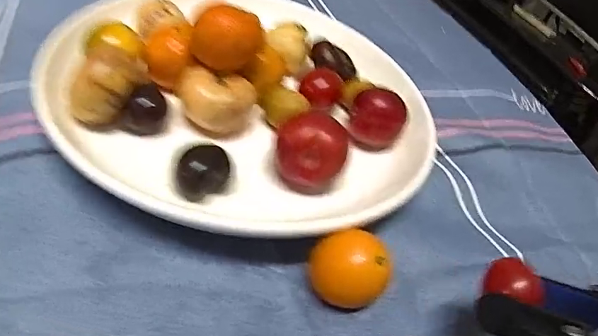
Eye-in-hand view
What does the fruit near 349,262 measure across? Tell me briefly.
Around 3.7 centimetres across.
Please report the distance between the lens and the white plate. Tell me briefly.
22.1 centimetres from the camera.
